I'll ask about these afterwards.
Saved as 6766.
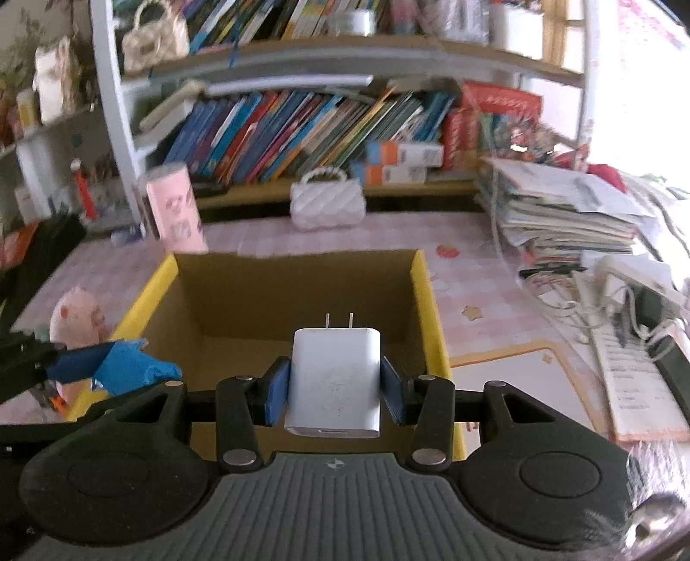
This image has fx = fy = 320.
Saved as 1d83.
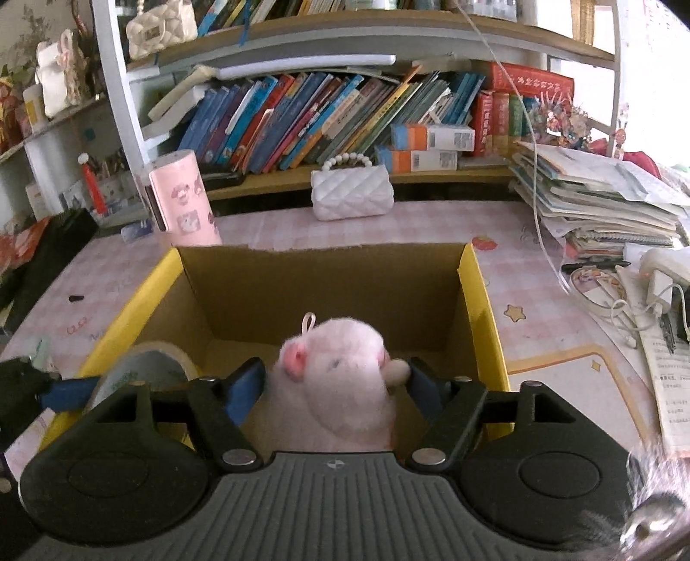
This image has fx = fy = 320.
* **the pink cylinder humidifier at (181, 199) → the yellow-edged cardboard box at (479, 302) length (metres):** 0.342
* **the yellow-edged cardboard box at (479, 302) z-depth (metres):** 0.176
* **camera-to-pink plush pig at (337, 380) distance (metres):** 0.106
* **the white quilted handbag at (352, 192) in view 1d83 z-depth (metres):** 0.473
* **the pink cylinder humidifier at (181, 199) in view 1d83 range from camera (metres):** 0.352
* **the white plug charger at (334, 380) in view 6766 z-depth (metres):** 0.121
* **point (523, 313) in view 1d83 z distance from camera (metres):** 0.312
